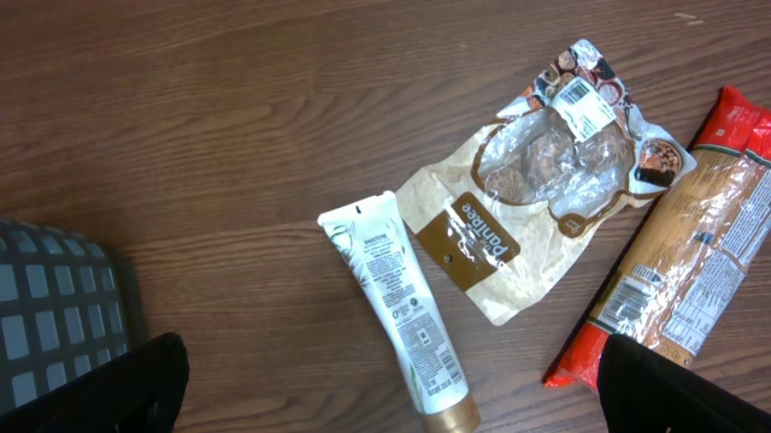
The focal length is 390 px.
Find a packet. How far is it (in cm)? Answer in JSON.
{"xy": [504, 206], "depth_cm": 33.5}
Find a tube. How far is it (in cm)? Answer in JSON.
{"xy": [363, 226], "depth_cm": 34.6}
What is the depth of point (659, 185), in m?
0.331
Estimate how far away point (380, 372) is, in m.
0.361
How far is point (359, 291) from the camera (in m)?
0.369
